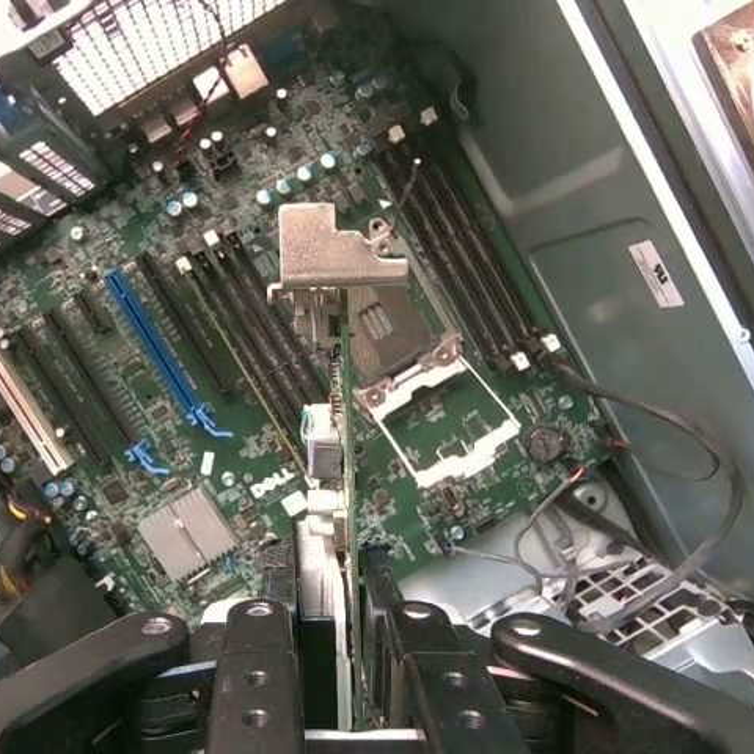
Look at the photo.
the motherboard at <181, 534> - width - 0.308 m
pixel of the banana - not in frame
